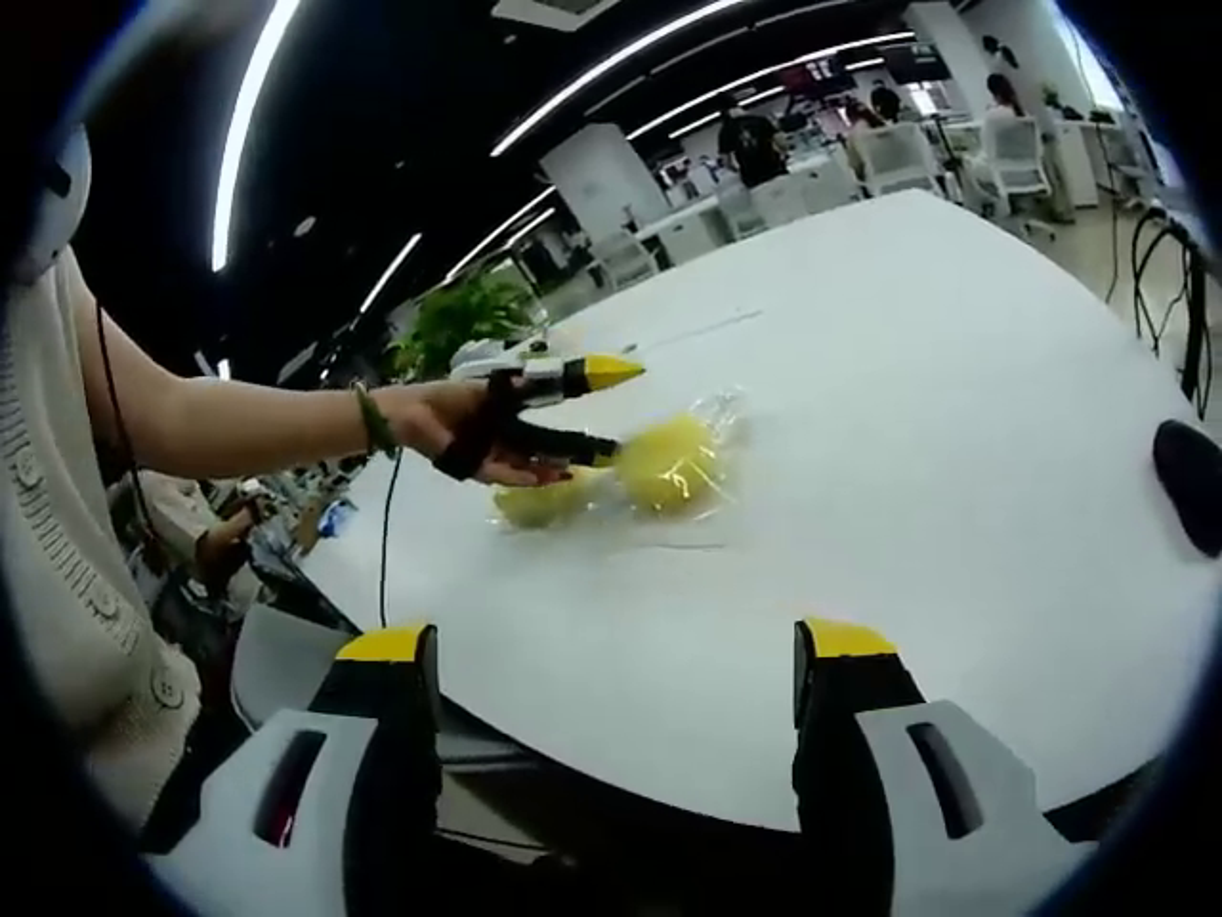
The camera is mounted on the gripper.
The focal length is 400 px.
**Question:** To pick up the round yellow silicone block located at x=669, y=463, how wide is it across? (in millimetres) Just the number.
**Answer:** 81

